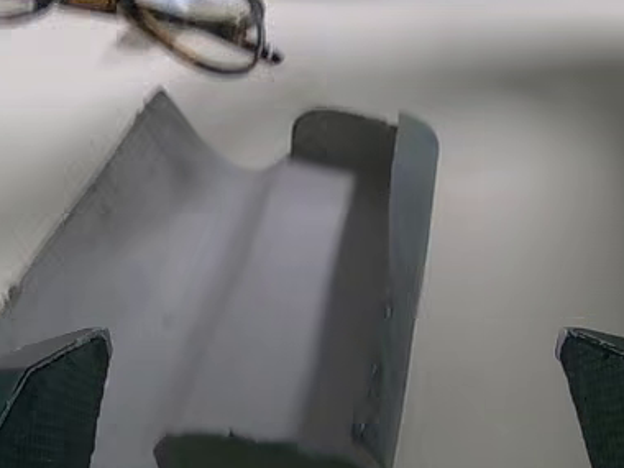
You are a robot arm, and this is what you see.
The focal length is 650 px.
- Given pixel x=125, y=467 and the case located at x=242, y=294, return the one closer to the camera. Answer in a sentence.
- Comparing pixel x=125, y=467 and the case located at x=242, y=294, the smaller distance from the camera belongs to pixel x=125, y=467.
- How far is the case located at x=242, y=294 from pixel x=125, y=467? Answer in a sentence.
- Measured point to point, the case located at x=242, y=294 and pixel x=125, y=467 are 75 mm apart.
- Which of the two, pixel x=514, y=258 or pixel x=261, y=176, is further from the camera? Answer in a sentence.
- From the camera's viewpoint, the farther of pixel x=514, y=258 and pixel x=261, y=176 is pixel x=261, y=176.
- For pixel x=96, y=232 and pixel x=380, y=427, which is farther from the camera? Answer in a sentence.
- Ranking pixel x=96, y=232 and pixel x=380, y=427 by depth, the farther comes out as pixel x=96, y=232.
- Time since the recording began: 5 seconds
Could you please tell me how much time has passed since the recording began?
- 5 seconds
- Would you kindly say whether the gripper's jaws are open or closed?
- They are open.
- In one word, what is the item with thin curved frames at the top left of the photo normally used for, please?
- Seeing
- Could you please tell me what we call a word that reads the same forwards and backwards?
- A palindrome
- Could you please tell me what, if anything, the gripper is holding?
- The gripper doesn't appear to be holding anything.
